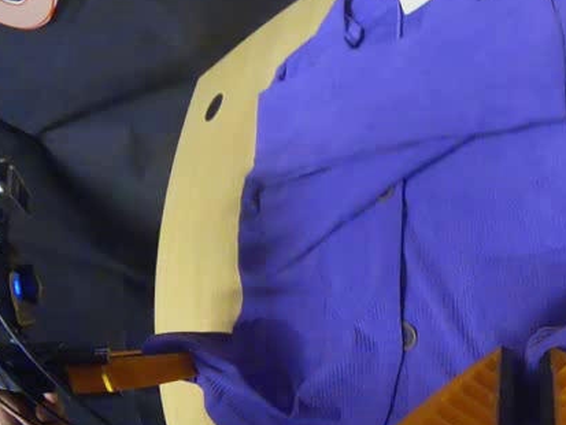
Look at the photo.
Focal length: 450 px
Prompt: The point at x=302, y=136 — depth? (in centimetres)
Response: Estimated at 42.2 cm.

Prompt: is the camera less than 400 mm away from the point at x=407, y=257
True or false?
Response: True

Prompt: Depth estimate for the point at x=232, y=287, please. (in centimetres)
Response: 51.4 cm.

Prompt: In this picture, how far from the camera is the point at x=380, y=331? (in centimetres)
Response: The point at x=380, y=331 sits about 29.1 cm away.

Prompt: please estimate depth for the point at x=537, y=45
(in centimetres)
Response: 24.9 cm or so.

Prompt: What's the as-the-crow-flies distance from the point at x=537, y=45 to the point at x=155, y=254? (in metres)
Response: I'd say 1.233 m.

